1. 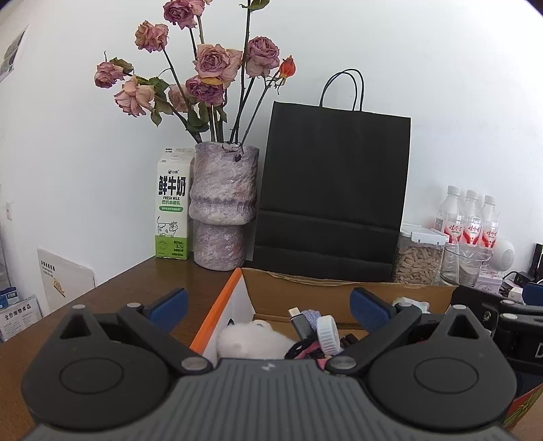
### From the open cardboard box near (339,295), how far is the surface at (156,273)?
32.5 cm

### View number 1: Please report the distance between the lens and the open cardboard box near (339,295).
31.3 cm

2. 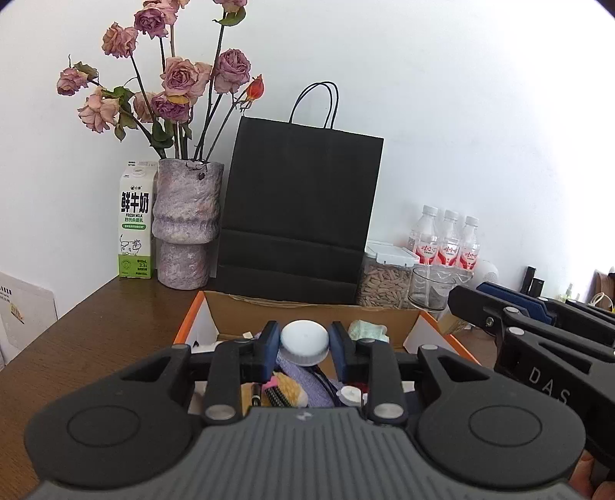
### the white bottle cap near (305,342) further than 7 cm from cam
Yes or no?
Yes

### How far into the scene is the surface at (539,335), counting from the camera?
9.0 cm

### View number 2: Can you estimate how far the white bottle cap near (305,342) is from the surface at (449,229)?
56.9 cm

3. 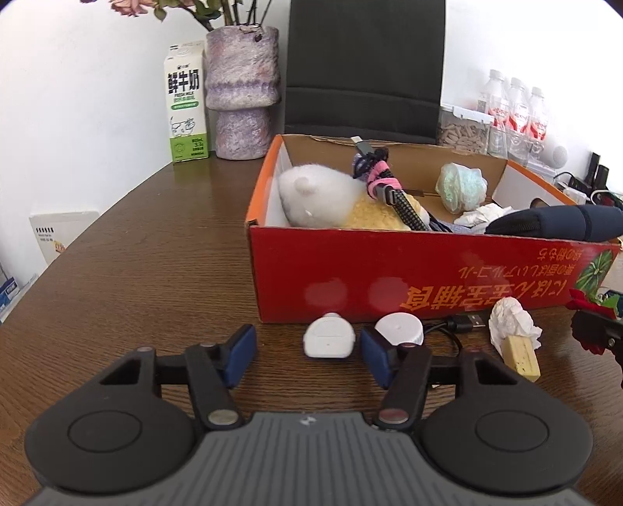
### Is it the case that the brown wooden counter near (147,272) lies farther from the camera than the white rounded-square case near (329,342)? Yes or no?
Yes

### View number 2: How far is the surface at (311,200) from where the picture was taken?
48.5 cm

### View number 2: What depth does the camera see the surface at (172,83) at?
32.3 cm

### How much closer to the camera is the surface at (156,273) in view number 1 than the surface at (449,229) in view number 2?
15.3 cm

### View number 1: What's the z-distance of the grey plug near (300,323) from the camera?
16.9 cm

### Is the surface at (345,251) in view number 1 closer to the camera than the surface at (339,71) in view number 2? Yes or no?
Yes

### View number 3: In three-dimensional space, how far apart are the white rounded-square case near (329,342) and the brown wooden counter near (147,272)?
16.8 cm

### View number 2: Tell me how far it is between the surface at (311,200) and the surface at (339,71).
30.8 cm

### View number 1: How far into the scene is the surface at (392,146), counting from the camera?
38.5 cm

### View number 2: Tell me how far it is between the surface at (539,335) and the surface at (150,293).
54.4 cm

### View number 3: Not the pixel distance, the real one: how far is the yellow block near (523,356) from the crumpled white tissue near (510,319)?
2.8 cm

